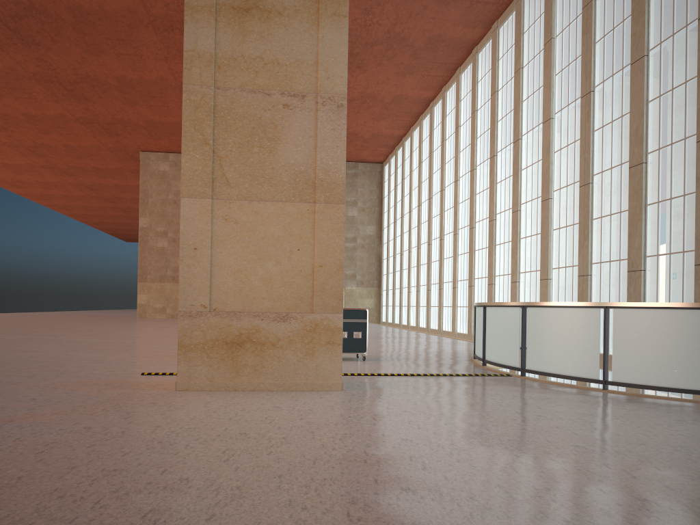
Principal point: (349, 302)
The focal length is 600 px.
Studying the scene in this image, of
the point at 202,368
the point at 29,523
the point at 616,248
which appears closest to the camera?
the point at 29,523

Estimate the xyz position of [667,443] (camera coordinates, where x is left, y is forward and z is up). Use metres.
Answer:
(-3.83, 7.30, -1.71)

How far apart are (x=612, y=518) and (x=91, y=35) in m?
39.6

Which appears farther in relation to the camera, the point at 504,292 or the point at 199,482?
the point at 504,292

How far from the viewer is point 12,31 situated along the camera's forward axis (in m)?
35.4

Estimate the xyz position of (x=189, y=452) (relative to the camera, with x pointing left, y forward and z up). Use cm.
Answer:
(172, 647, -161)

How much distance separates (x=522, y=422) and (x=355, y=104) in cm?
4231

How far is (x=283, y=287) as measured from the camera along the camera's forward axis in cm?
1129

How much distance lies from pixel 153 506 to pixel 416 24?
34009 mm

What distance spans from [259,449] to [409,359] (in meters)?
12.1

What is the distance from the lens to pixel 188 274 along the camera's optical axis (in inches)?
435

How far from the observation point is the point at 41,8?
3258 centimetres

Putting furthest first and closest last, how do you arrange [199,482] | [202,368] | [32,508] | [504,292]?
[504,292]
[202,368]
[199,482]
[32,508]

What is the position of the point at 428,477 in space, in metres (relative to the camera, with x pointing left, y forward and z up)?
(-0.74, 5.67, -1.64)

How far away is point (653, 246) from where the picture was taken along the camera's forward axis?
63.4 feet

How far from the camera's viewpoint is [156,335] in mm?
29223

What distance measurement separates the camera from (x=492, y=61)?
33.5 m

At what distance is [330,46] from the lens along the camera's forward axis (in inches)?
449

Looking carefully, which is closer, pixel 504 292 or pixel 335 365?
pixel 335 365

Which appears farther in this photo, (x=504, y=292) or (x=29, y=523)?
(x=504, y=292)

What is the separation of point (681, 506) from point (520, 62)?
94.2 ft

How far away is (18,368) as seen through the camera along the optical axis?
46.7ft

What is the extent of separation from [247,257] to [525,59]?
23.7 m
